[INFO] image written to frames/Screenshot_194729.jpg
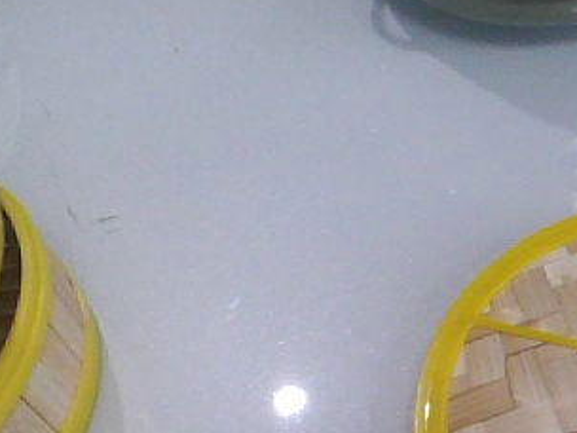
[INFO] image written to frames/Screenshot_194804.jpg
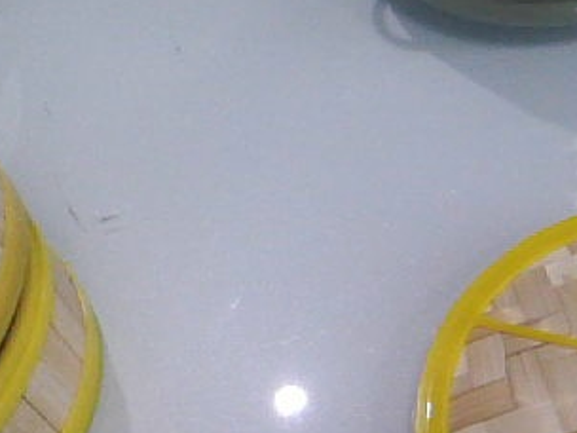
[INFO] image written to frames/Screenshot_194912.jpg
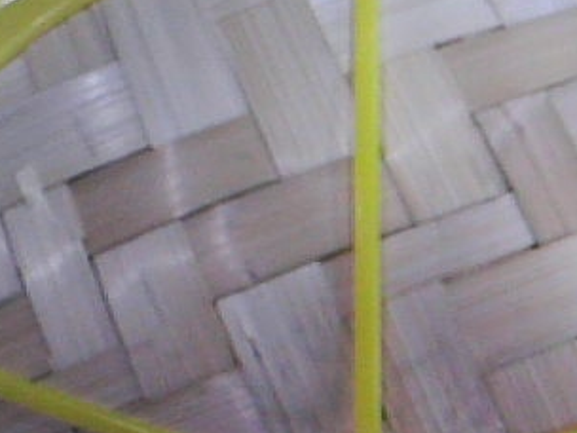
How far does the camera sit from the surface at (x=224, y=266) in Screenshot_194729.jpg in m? Approximately 0.473 m.
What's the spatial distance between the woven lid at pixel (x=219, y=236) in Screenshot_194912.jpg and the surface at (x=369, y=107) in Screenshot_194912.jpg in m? Close to 0.032 m.
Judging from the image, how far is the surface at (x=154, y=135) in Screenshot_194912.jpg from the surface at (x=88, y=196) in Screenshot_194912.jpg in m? They're about 0.015 m apart.
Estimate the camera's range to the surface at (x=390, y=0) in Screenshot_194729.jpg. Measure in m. Somewhere near 0.580 m.
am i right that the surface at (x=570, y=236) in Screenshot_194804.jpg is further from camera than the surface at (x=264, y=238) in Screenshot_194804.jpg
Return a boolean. false
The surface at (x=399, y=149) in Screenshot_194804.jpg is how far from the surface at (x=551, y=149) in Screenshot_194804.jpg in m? It's about 0.079 m.
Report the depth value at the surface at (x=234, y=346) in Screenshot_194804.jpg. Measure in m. Looks like 0.440 m.
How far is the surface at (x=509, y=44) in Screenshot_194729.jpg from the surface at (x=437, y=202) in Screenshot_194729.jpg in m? Around 0.120 m.
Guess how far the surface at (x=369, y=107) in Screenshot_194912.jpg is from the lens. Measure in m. Depth: 0.153 m.
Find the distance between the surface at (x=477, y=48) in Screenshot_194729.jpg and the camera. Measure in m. I'd estimate 0.536 m.
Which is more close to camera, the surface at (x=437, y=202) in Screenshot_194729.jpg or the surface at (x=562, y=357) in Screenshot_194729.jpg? The closer one is the surface at (x=562, y=357) in Screenshot_194729.jpg.
